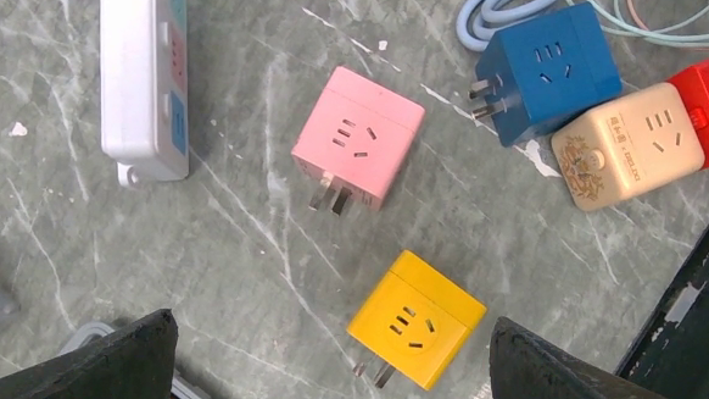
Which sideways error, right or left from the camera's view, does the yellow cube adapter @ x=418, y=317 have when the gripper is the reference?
right

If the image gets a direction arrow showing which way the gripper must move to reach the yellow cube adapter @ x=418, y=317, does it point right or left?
right

